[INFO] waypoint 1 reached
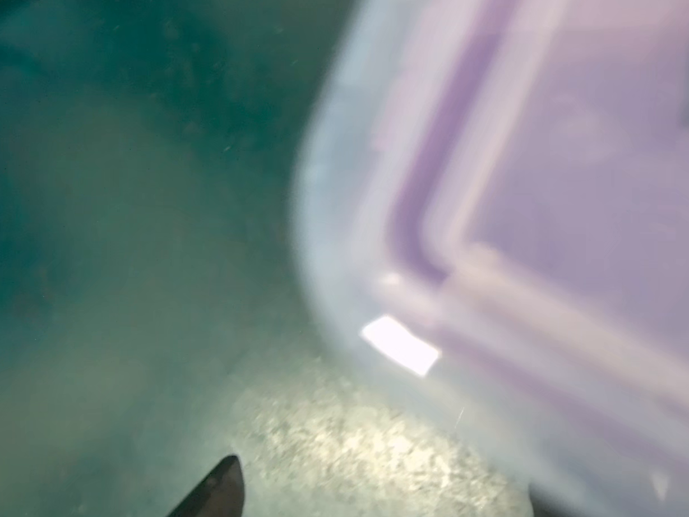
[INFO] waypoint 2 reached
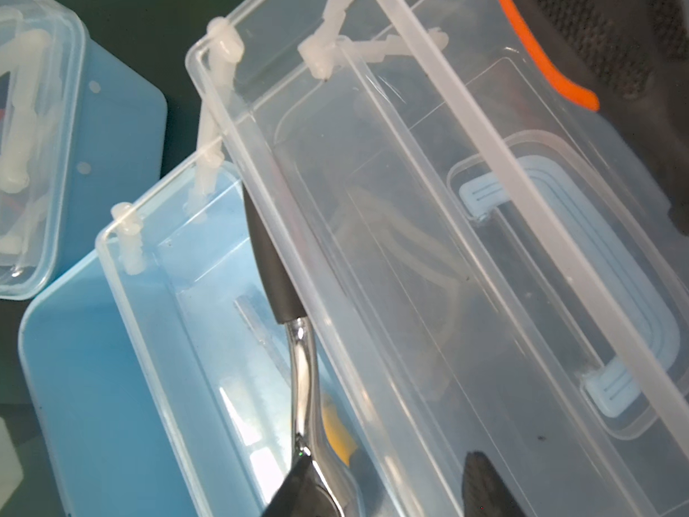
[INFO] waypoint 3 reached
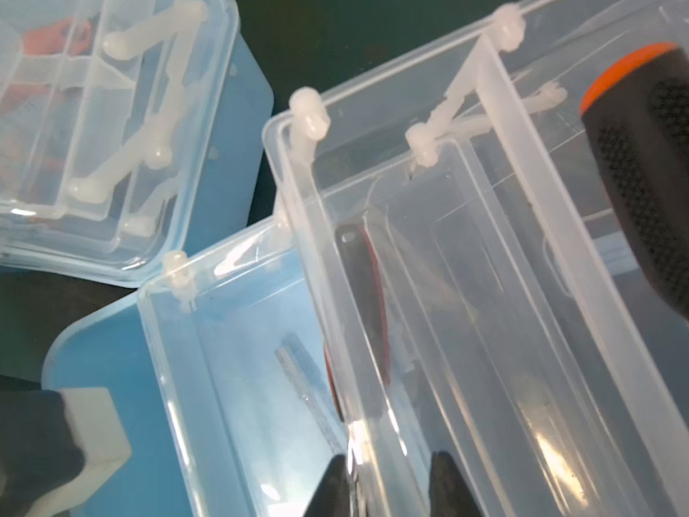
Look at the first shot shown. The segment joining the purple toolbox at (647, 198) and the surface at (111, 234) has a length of 0.248m.
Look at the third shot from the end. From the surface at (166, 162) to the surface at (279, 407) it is 0.127m.
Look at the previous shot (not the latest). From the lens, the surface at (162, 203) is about 0.203m away.
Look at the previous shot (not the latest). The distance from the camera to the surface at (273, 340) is 0.244m.
